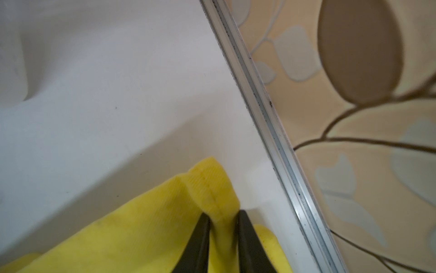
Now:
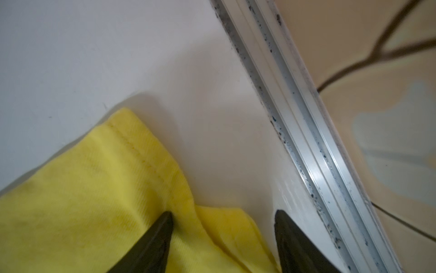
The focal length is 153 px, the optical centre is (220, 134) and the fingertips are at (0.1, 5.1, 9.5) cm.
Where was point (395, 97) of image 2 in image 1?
[334, 161]
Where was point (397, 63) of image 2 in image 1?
[333, 144]
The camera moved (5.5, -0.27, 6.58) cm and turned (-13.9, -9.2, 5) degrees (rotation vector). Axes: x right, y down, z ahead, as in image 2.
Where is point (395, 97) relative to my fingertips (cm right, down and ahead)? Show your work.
In image 1: (334, 161)
Lens distortion: small
Corrected for the turn = (334, 161) rotated by (13.9, 9.2, -5) degrees = (377, 112)
Shift in x = 377 - 395 = -18 px
Pixels from centre = 377 - 220 = 157 px
Depth = (focal length · move right - pixels from centre · move ahead) / shift = (153 · 5.5 - 157 · 6.58) / (-18) = (841.5 - 1033.06) / (-18) = -191.56 / (-18) = 10.6 cm
Right of the camera ≈ 12.2 cm
Down from the camera ≈ -2.3 cm
Offset = (right, down, depth) - fingertips = (12.2, -2.3, 10.6) - (0.1, 5.1, 9.5) = (12.1, -7.4, 1.1) cm
If I closed now, would that point be between the fingertips? no
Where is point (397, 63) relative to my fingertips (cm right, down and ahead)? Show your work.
In image 1: (333, 144)
Lens distortion: small, but non-square pixels can throw off triangulation
Depth ≈ 9.1 cm
Right of the camera ≈ 10.6 cm
Down from the camera ≈ -4.0 cm
Offset = (right, down, depth) - fingertips = (10.6, -4.0, 9.1) - (0.1, 5.1, 9.5) = (10.5, -9.1, -0.4) cm
If I closed now, would that point be between the fingertips? no
